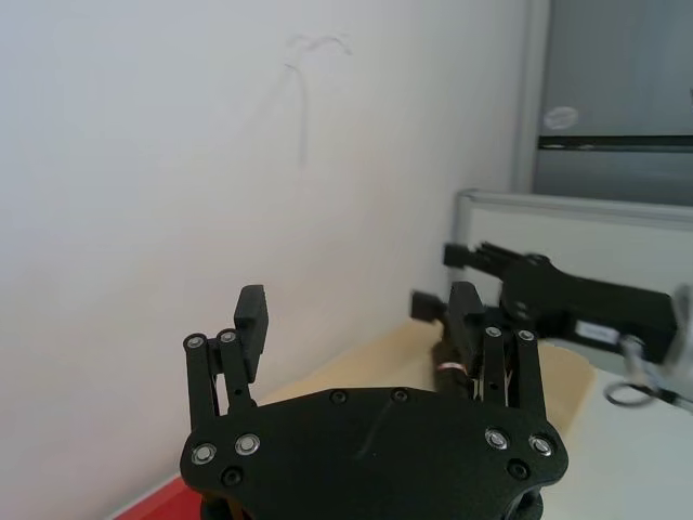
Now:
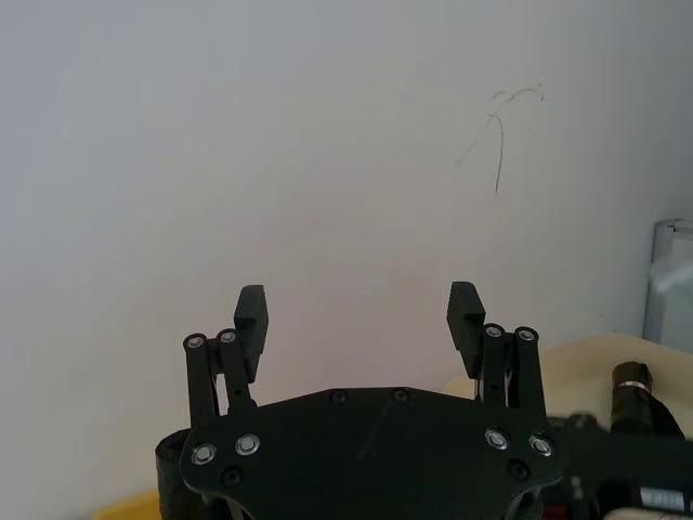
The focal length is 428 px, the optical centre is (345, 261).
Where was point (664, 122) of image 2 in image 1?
[460, 94]
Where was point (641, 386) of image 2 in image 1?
[458, 362]
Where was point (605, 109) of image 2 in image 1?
[411, 74]
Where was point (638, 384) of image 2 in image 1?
[455, 361]
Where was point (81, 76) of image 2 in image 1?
out of view
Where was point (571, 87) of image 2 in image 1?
[377, 43]
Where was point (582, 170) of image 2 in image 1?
[392, 139]
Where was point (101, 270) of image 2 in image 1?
out of view
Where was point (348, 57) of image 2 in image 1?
out of view
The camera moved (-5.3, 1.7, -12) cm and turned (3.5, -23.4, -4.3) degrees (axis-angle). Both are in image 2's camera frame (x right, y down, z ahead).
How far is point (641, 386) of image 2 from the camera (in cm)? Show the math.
Same point in image 1: (458, 362)
Lens distortion: small
Corrected for the turn = (458, 362) rotated by (-3.5, 23.4, 4.3) degrees = (674, 435)
Parallax in y = 435 - 386 = 49 px
Pixels from centre = 435 - 261 = 174 px
Depth = (focal length * move down - pixels from centre * move ahead) / parallax = (428 * 1.7 - 174 * (-12)) / 49 = (727.6 - (-2088)) / 49 = 2815.6 / 49 = 57.5 cm
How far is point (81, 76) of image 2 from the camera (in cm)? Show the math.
Same point in image 1: out of view, so can't triangulate
Depth ~ 36.2 cm
